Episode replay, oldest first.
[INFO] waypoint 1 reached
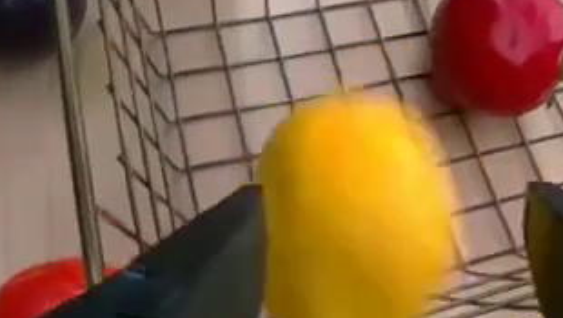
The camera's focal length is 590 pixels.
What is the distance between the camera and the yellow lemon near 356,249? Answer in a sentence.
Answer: The estimated depth of the yellow lemon near 356,249 from the camera is 4.8 in.
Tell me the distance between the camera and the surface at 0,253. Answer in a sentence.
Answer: The estimated depth of the surface at 0,253 from the camera is 10.6 in.
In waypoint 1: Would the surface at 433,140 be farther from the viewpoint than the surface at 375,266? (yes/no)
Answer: Yes
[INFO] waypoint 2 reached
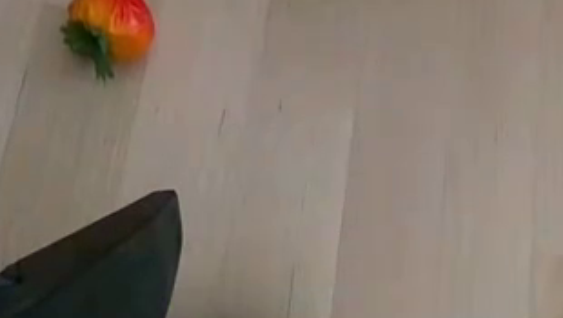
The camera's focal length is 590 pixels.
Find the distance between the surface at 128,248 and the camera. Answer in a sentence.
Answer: The camera depth at the surface at 128,248 is 3.5 in.
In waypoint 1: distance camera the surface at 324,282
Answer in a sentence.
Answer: The surface at 324,282 sits 4.9 in from the camera.
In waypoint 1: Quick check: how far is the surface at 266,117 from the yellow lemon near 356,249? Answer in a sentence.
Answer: The segment joining the surface at 266,117 and the yellow lemon near 356,249 has a length of 7.2 in.
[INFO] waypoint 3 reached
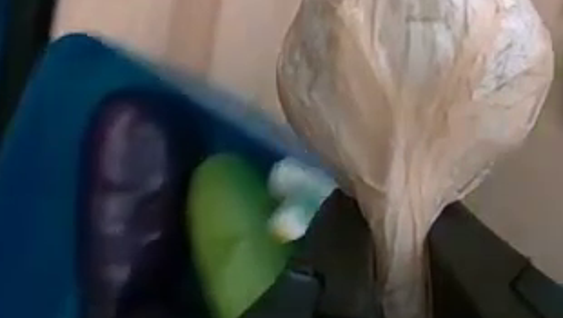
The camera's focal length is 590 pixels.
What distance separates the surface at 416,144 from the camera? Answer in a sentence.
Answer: The surface at 416,144 has a depth from the camera of 3.7 in.
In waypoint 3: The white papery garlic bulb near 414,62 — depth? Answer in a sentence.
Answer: The white papery garlic bulb near 414,62 appears at a camera distance of 3.7 in.
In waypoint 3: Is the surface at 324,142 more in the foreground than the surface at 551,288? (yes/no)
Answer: No
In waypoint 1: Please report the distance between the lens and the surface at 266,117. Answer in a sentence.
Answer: Looking through the camera, the surface at 266,117 is about 11.8 in away.
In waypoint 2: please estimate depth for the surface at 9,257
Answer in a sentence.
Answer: Looking through the camera, the surface at 9,257 is about 9.6 in away.
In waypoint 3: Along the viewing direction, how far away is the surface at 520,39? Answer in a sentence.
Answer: The surface at 520,39 is at a depth of 3.7 in.
